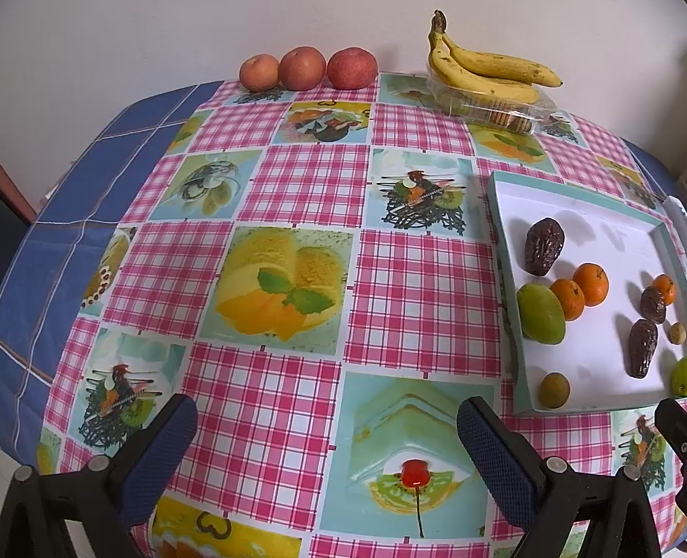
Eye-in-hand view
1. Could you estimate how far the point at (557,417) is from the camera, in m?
Looks like 0.186 m.
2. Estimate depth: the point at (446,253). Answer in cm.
Somewhere near 26.5 cm.
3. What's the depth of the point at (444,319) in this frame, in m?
Roughly 0.233 m from the viewpoint.
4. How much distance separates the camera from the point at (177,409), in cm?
8.2 cm from the camera.
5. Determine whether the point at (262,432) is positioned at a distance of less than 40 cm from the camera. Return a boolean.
True
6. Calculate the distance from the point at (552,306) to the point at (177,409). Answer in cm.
Roughly 23.7 cm in a straight line.
